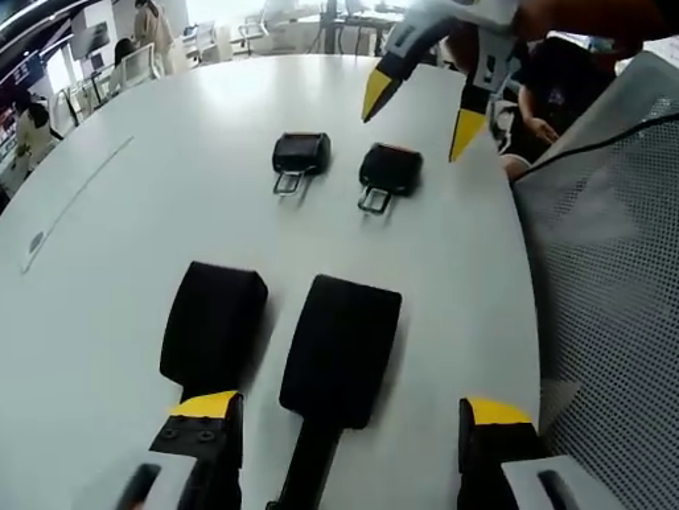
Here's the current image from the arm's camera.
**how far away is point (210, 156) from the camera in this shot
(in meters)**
Along the camera's viewing axis, point (210, 156) is 0.272 meters out.

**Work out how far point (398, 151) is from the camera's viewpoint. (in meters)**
From the viewpoint of this photo, point (398, 151) is 0.229 meters away.

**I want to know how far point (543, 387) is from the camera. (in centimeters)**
The estimated depth of point (543, 387) from the camera is 14.8 centimeters.

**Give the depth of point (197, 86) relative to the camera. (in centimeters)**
Relative to the camera, point (197, 86) sits at a depth of 45.6 centimeters.

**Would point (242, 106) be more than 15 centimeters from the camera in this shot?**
Yep

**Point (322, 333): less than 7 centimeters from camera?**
Nope

